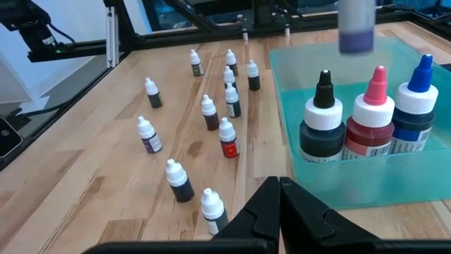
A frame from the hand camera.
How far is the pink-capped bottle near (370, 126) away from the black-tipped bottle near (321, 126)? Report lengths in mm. Roughly 34 mm.
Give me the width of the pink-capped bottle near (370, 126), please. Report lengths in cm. Approximately 2.6 cm.
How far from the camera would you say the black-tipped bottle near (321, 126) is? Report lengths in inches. It's 7.4 in away.
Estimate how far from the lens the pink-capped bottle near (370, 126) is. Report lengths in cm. Looks like 18.1 cm.
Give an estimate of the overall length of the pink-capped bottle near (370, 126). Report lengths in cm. 6.4 cm or so.
